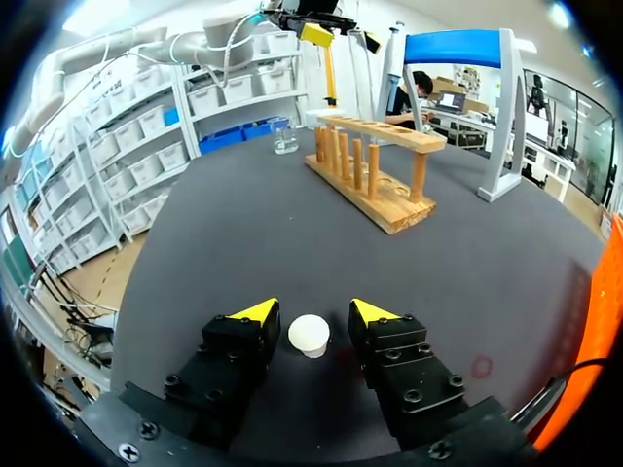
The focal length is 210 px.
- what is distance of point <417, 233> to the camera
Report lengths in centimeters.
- It's about 18.2 centimeters away.
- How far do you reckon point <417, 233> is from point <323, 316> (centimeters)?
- About 11.9 centimeters apart.
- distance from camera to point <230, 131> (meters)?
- About 1.927 meters.
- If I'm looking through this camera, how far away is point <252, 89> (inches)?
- Approximately 62.6 inches.
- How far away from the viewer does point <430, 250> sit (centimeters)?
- Estimated at 16.2 centimeters.
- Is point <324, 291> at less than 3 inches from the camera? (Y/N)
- N.
